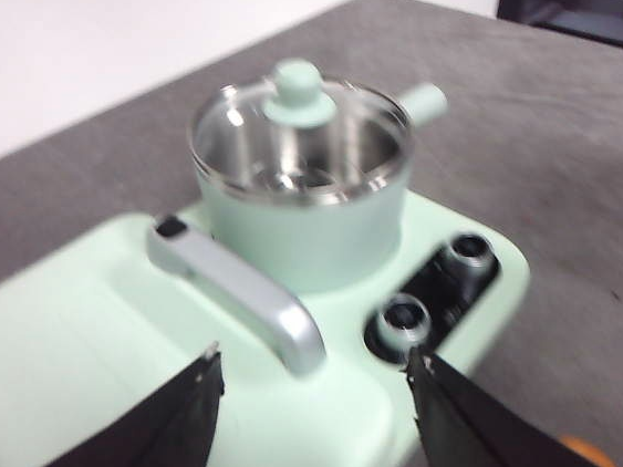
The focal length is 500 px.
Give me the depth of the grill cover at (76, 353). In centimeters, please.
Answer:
About 29.3 cm.
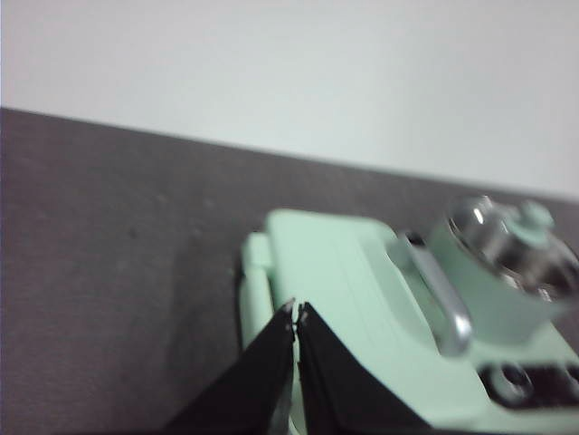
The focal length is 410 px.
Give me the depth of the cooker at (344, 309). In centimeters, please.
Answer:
About 37.3 cm.
